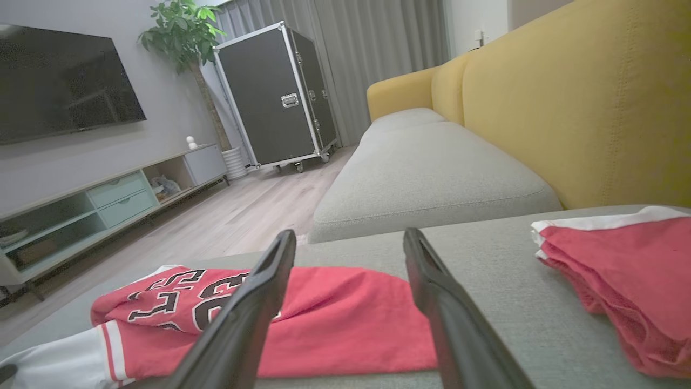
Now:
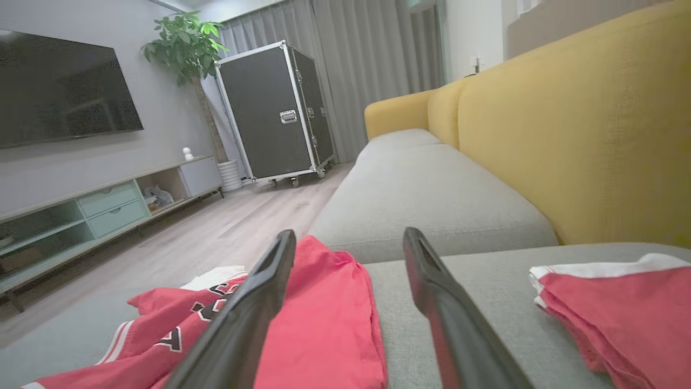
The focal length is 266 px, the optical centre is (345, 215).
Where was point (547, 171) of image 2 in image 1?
[552, 140]
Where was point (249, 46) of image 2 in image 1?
[247, 29]
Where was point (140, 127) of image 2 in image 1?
[143, 118]
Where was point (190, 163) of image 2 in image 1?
[194, 152]
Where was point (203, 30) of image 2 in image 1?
[199, 15]
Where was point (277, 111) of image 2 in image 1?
[278, 95]
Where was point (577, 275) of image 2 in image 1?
[577, 228]
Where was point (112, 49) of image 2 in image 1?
[110, 39]
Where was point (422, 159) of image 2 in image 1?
[426, 136]
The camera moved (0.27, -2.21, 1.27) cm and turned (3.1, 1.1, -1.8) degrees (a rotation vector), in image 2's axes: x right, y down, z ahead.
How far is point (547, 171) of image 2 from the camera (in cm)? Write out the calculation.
Same point in image 1: (552, 140)
Lens distortion: small
Corrected for the turn = (552, 140) rotated by (-3.1, -1.1, 1.8) degrees = (543, 163)
Parallax in y = 163 − 171 = -8 px, too small to triangulate
Estimated depth ≈ 56.9 cm
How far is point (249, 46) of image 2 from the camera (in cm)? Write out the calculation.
Same point in image 1: (247, 29)
Lens distortion: small
Corrected for the turn = (247, 29) rotated by (-3.1, -1.1, 1.8) degrees = (250, 46)
Parallax in x = 250 − 249 = 1 px, too small to triangulate
Estimated depth ≈ 339.6 cm
